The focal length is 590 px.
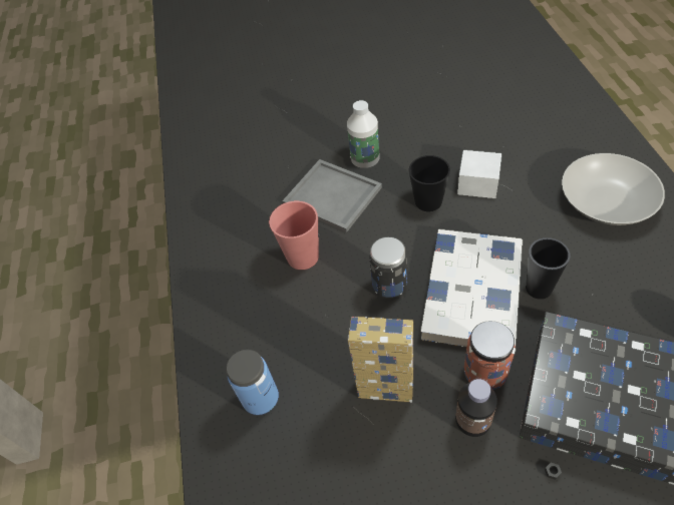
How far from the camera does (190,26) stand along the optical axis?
5.569 feet

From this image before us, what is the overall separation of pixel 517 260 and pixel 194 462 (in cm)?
64.6

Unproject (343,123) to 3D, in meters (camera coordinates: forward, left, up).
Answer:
(1.374, -0.015, 0.300)

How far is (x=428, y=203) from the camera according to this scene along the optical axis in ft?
3.809

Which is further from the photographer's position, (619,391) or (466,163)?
(466,163)

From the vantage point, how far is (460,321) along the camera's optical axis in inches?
39.20

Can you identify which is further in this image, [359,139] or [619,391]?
[359,139]

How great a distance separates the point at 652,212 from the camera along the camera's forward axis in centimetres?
107.7

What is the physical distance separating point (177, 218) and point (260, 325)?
0.336 metres

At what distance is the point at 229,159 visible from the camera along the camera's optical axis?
134.0cm

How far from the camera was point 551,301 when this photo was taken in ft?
3.387

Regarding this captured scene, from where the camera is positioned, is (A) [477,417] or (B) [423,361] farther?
(B) [423,361]

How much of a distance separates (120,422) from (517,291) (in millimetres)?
1463

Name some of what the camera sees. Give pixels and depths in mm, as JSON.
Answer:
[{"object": "tray", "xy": [335, 193], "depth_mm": 1237}, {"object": "cup", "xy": [428, 173], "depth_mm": 1181}, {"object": "jar", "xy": [252, 382], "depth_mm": 873}]

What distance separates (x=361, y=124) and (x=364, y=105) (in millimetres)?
38

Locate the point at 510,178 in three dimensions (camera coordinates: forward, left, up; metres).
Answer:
(1.216, -0.358, 0.152)

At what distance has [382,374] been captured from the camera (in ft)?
2.883

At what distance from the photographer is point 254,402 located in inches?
36.13
